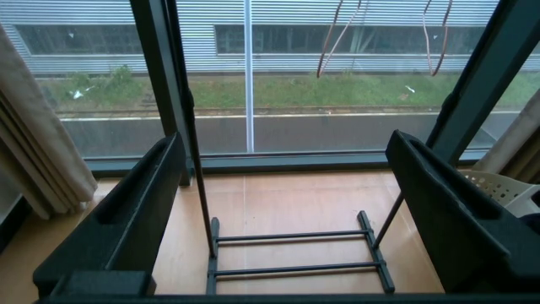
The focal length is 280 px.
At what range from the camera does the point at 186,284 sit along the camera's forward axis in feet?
3.531

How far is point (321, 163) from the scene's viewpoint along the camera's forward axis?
1496mm
